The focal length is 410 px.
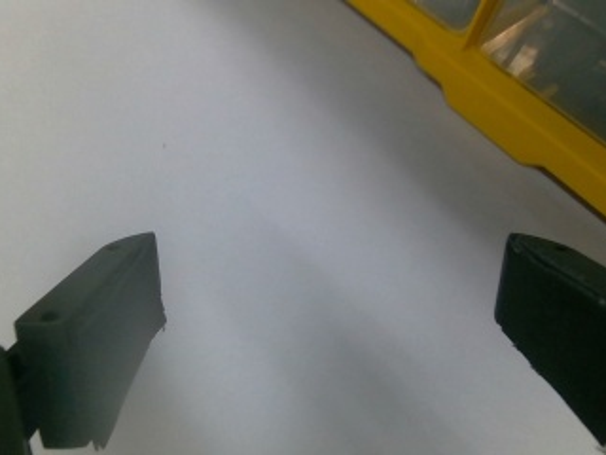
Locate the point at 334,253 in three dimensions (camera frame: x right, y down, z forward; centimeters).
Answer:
(1.3, 1.1, 17.7)

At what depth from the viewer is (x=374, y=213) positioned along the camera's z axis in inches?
7.40

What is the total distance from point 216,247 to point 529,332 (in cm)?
12.2

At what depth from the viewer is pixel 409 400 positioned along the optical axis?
0.152 m

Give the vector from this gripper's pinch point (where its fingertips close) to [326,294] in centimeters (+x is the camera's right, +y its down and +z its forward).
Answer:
(0.4, 2.1, 5.6)

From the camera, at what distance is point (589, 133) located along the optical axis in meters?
0.185

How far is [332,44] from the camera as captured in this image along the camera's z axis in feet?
0.779

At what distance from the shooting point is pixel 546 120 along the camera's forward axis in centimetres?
18.9

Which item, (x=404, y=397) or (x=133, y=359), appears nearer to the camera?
(x=133, y=359)

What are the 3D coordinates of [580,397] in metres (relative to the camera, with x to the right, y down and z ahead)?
(0.050, 0.031, 0.075)

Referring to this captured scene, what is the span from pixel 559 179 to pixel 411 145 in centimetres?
6.9

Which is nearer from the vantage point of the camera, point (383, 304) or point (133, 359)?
point (133, 359)

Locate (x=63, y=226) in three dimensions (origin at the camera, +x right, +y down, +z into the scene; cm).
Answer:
(-10.4, 0.0, 17.5)

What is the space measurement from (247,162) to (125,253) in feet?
0.388

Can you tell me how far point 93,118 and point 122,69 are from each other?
0.036 m

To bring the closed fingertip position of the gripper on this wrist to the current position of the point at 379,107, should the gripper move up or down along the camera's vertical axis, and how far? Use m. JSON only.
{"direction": "up", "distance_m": 0.070}

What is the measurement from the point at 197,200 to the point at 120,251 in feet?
0.335

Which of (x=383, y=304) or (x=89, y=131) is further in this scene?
(x=89, y=131)

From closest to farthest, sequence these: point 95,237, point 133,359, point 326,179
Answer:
point 133,359 < point 95,237 < point 326,179

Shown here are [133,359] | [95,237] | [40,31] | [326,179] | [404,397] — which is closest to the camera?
[133,359]

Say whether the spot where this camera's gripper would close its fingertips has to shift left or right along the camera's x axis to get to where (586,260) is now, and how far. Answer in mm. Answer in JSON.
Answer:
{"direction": "right", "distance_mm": 51}

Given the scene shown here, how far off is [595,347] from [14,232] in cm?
20.2

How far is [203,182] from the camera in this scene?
0.189 metres

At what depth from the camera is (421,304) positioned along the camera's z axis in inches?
6.68

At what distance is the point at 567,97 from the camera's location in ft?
0.618

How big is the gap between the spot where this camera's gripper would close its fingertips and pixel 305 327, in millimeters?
60

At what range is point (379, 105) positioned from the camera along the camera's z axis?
8.60 inches
